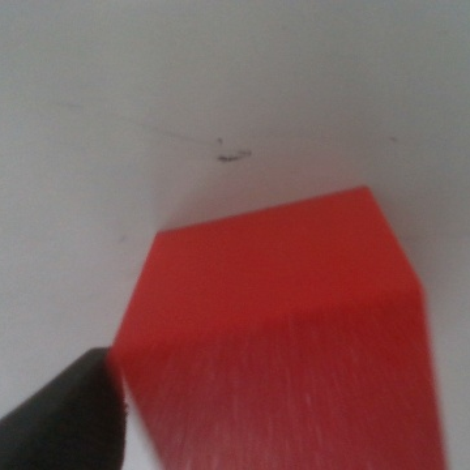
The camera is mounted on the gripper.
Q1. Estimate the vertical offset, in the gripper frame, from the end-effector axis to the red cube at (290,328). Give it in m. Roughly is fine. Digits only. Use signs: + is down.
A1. -0.02

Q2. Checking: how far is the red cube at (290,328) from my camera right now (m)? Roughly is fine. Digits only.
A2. 0.10

